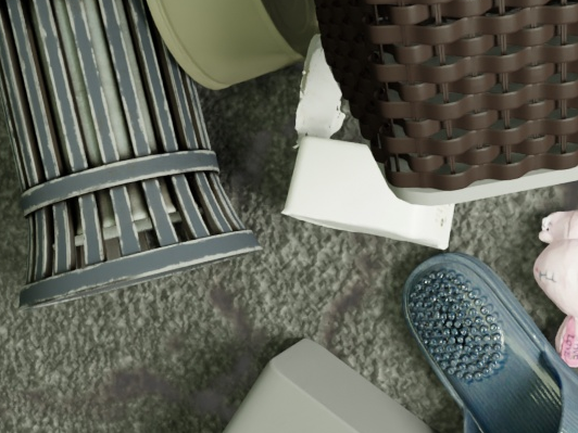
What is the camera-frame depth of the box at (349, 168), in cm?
67.7
